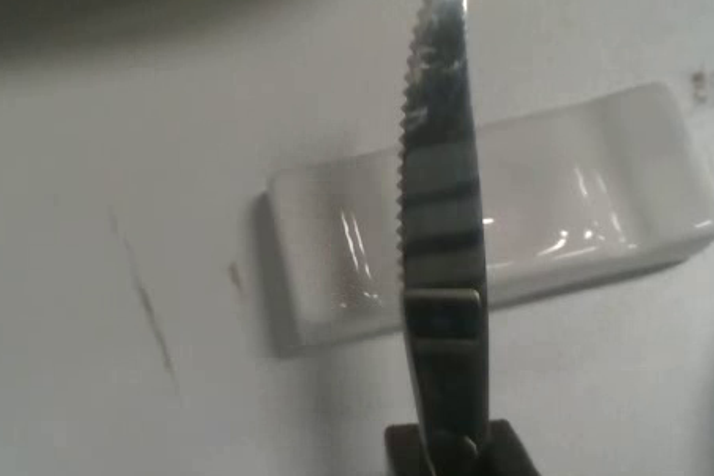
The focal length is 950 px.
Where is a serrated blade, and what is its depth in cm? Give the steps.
Location: (440, 174)
Edge pixels: (400, 196), (479, 193)
Span in pixels = √((479 - 400)² + (196 - 193)²) = 79 px
Physical span ≈ 1.3 cm
Depth = focal length · physical span / span in pixels = 950 · 1.3 / 79 = 15.6 cm
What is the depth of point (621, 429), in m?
0.24
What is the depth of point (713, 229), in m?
0.22
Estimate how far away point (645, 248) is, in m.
0.23
